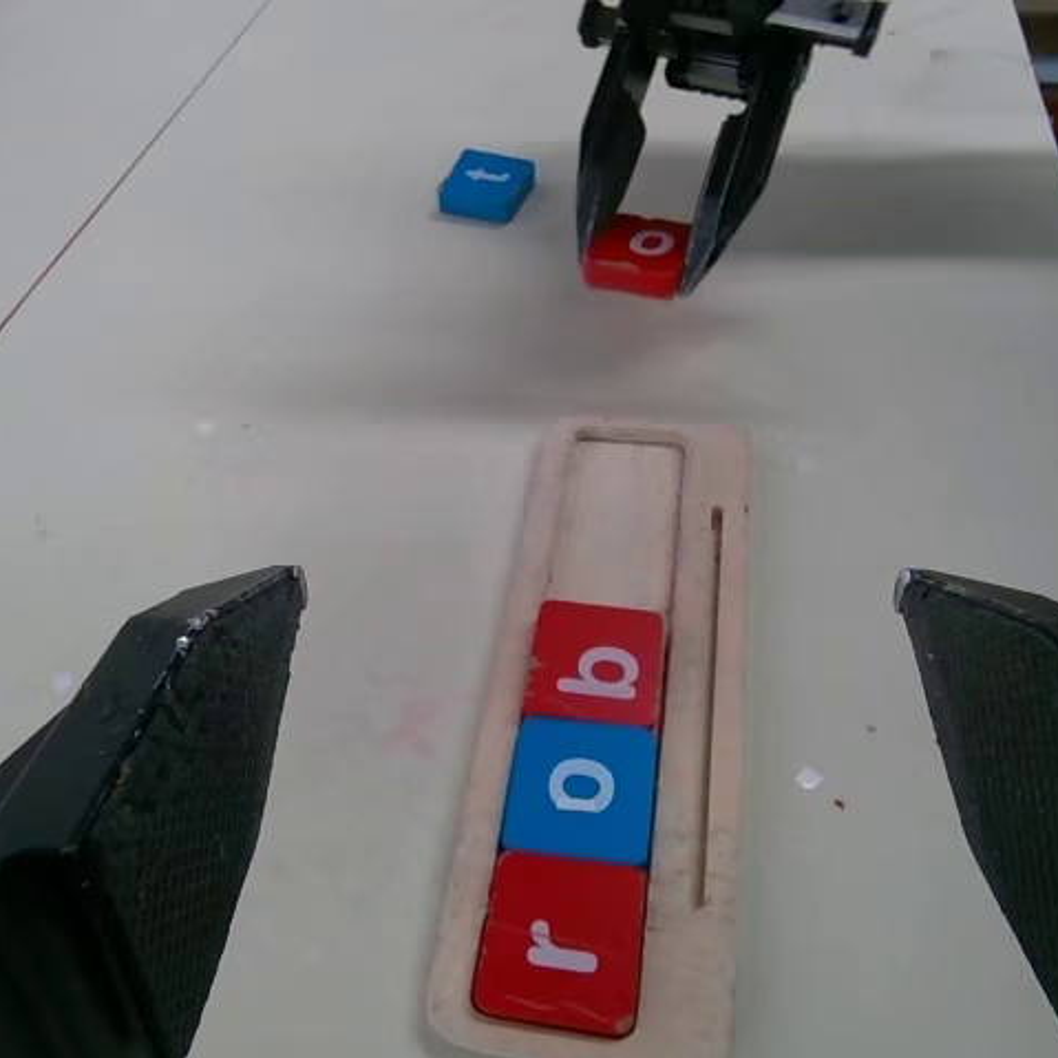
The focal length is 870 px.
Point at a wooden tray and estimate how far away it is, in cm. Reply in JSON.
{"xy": [623, 498], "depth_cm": 23.6}
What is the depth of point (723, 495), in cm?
23.3
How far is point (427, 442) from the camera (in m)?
0.252
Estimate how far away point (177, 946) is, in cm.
6.8
